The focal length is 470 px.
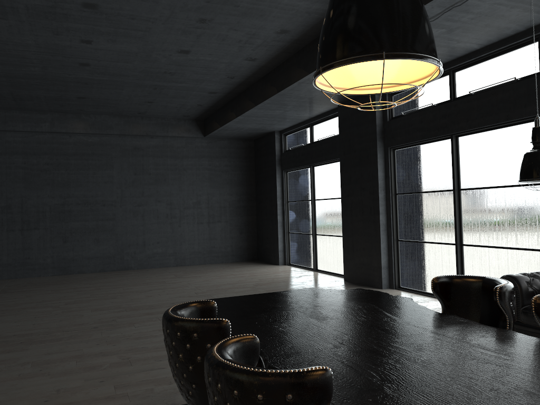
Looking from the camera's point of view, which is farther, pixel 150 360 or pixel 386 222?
pixel 386 222

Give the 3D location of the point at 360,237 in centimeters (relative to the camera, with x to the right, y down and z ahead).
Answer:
(184, 80, 945)

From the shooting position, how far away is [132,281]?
35.9ft

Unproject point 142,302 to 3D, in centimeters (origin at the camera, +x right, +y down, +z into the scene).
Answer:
(-223, 185, 821)

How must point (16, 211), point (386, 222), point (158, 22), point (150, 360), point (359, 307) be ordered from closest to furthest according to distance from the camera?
point (359, 307) → point (150, 360) → point (158, 22) → point (386, 222) → point (16, 211)

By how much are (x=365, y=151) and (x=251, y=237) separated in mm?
6299

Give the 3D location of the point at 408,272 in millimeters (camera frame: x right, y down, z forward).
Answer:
(2539, 1363, 8543)

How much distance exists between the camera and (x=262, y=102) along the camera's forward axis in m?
9.78

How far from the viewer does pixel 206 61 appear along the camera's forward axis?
8.65 m

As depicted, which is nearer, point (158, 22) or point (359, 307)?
point (359, 307)

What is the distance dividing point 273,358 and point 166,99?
33.5 feet

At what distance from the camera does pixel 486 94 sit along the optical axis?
6.77m

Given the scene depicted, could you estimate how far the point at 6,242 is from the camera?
473 inches

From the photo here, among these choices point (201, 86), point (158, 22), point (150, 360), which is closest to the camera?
point (150, 360)

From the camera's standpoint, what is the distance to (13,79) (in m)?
9.40

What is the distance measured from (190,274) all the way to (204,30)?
259 inches

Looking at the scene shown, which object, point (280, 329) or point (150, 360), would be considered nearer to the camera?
point (280, 329)

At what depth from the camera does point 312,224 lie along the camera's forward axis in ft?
38.6

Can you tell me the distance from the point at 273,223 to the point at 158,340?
8.01m

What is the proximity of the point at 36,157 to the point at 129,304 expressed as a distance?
637cm

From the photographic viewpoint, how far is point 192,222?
45.7ft

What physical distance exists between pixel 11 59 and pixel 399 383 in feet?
28.8

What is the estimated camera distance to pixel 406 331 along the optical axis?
7.63 feet
